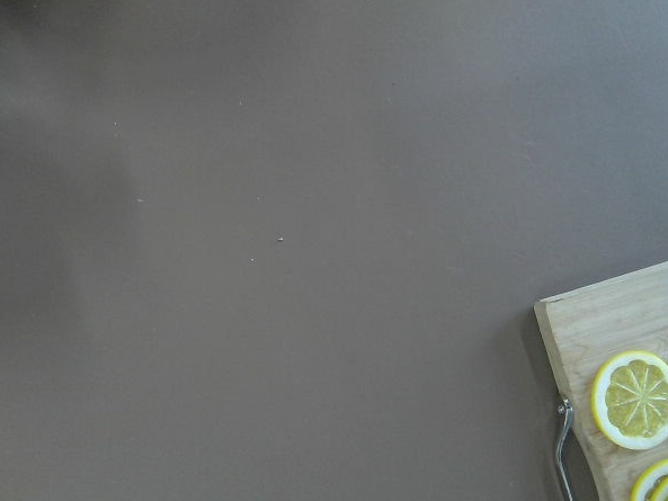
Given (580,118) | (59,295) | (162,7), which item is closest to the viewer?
(59,295)

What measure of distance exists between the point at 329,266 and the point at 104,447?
0.169 m

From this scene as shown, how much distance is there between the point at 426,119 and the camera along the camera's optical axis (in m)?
0.348

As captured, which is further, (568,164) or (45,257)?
(568,164)

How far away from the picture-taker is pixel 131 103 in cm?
32.9

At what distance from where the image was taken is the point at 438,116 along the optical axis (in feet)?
1.147

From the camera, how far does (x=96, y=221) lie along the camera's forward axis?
0.317m

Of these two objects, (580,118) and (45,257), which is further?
(580,118)

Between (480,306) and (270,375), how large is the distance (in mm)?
139

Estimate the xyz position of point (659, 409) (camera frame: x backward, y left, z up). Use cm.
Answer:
(-31.8, -19.7, -9.6)

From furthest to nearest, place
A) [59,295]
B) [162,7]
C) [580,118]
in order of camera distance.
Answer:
[580,118]
[162,7]
[59,295]

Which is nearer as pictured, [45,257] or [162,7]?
[45,257]

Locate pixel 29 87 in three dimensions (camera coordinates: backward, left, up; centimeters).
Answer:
(-32.4, 18.9, 10.2)

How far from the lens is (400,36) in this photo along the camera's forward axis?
35.4 centimetres

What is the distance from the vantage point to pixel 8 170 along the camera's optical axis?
31.6cm

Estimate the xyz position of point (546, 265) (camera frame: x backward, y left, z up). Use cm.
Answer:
(-34.4, -13.9, -1.0)

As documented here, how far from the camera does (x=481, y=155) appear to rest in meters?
0.349

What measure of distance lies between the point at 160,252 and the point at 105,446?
117 millimetres

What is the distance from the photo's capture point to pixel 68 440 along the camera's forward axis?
300mm

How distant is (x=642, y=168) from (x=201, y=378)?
0.324 metres

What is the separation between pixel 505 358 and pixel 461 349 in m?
0.029

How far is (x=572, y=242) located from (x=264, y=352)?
0.702ft

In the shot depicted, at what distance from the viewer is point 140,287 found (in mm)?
315
